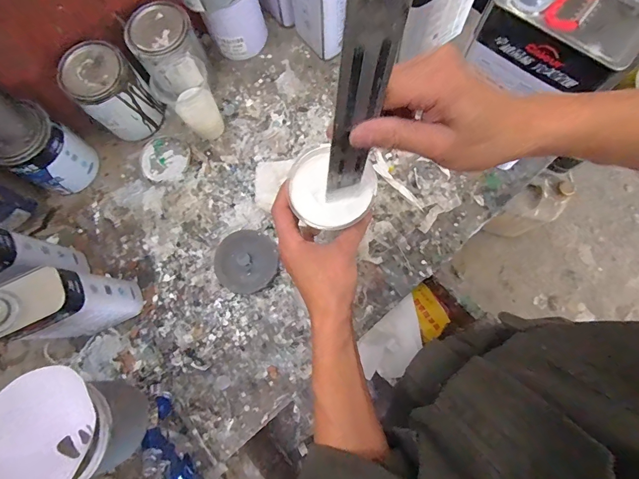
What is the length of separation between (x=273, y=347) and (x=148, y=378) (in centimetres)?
19.8

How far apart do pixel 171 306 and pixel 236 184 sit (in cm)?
23.4

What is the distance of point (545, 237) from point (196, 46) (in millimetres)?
1387

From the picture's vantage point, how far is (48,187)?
62.1 cm

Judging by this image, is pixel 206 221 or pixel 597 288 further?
pixel 597 288

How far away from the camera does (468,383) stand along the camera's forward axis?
309 millimetres

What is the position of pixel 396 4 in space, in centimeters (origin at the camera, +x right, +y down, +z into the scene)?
(3.6, -10.8, 16.7)

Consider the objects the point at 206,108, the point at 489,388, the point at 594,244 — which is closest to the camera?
the point at 489,388

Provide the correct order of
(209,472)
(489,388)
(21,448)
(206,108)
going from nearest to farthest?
(489,388)
(21,448)
(209,472)
(206,108)

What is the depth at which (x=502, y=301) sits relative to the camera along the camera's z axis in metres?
1.376

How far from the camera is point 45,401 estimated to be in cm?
36.8

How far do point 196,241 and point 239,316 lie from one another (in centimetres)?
14.9

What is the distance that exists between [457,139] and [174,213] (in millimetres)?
528

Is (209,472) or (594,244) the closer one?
(209,472)

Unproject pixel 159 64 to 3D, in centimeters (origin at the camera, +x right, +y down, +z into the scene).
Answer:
(-25.9, -28.3, 58.6)

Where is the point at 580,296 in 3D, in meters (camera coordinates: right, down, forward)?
(0.997, 0.216, 1.387)

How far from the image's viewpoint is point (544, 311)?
1.370 m

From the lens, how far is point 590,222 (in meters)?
1.385

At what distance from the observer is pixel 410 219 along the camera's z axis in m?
0.619

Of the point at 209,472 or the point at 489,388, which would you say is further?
the point at 209,472

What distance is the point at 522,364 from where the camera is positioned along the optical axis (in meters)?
0.296

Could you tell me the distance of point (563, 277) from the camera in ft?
4.614

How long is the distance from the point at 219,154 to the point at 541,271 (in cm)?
131.2
